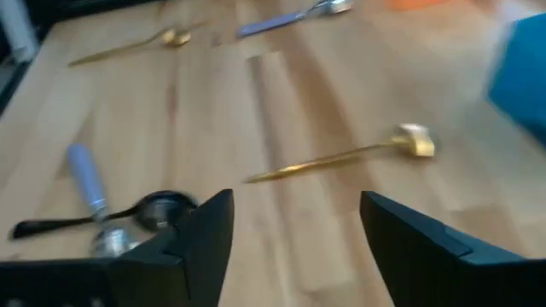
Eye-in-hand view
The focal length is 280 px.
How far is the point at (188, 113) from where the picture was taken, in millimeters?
307 mm
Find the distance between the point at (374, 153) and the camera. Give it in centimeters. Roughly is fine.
25 cm
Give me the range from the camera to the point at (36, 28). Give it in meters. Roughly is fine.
0.46 m
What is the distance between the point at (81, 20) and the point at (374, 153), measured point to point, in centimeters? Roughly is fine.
53 cm
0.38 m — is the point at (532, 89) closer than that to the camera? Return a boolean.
true
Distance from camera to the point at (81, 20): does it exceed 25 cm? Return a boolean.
true
